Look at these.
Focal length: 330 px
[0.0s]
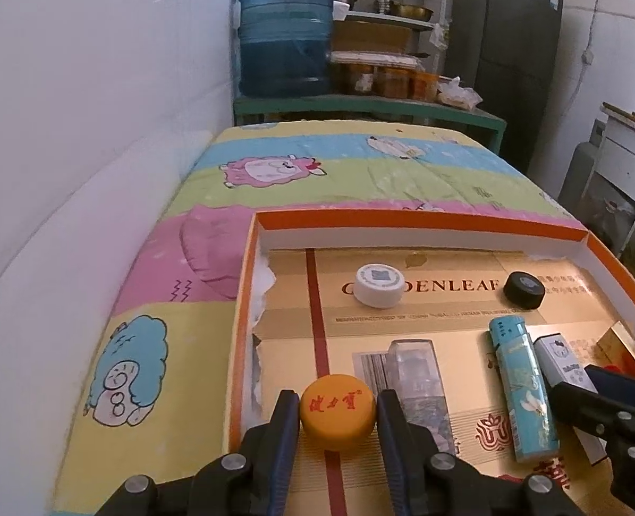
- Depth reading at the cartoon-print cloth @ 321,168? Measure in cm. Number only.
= 37.5
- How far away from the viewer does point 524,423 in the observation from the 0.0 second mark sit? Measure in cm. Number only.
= 11.0
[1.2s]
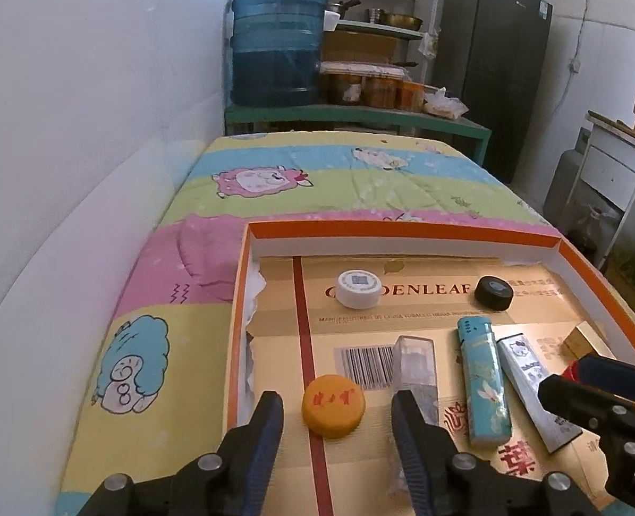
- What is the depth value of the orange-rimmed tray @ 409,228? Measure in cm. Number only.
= 25.0
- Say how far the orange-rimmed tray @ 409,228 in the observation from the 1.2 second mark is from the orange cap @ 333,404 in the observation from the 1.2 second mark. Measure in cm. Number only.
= 15.9
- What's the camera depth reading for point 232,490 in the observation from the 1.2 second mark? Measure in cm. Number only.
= 6.3
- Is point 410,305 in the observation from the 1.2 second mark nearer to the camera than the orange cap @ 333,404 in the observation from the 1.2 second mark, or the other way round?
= orange cap @ 333,404 in the observation from the 1.2 second mark
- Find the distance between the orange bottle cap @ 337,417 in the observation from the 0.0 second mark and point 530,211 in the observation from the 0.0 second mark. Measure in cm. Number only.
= 34.9
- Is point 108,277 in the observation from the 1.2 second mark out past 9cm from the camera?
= Yep.
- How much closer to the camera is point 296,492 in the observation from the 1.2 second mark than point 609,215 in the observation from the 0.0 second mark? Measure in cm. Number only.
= 91.3
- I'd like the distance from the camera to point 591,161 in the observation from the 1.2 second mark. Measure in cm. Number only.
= 99.3
